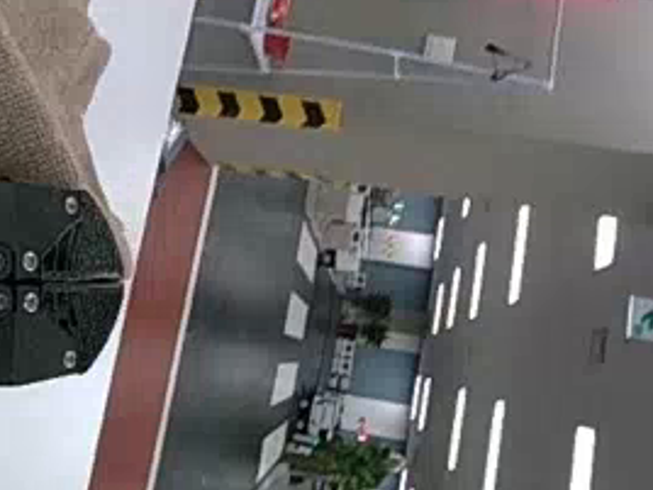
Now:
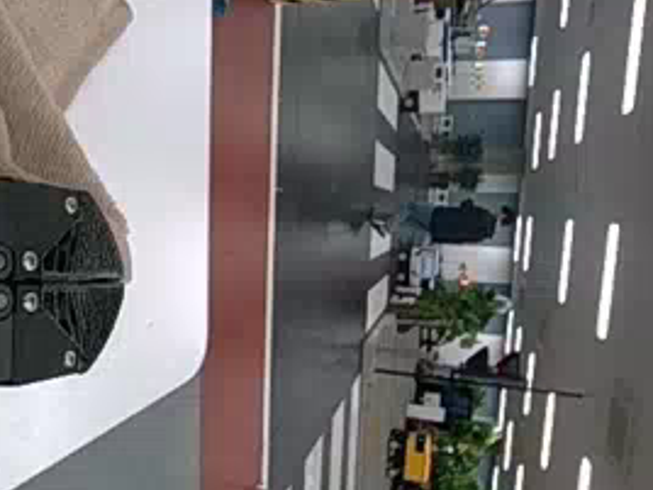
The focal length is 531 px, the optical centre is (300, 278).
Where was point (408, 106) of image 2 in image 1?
[325, 261]
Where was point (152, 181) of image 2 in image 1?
[40, 438]
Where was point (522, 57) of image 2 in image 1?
[430, 232]
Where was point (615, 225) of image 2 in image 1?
[501, 402]
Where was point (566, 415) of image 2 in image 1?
out of view
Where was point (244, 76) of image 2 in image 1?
[172, 227]
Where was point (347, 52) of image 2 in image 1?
[276, 209]
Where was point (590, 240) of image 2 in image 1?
[479, 412]
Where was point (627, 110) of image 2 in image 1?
[512, 301]
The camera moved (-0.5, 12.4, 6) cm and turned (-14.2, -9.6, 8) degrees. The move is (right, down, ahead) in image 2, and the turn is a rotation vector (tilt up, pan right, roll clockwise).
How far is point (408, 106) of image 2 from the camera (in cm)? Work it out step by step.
In image 1: (325, 261)
Lens distortion: small
With the camera's turn undone = (325, 261) rotated by (14.2, 9.6, -8) degrees = (406, 113)
Parallax in y = 113 − 106 = 7 px, too small to triangulate
Depth by eye ≈ 873.3 cm
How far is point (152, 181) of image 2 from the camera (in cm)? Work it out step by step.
In image 1: (40, 438)
Lens distortion: small
With the camera's turn undone = (40, 438) rotated by (14.2, 9.6, -8) degrees = (165, 322)
Parallax in y = 322 − 181 = 141 px
Pixels from centre = 322 − 278 = 44 px
Depth = (focal length × move down − pixels from centre × move ahead) / parallax = (531 × 12.4 − 44 × 6) / 141 = (6584.4 − 264) / 141 = 6320.4 / 141 = 44.8 cm
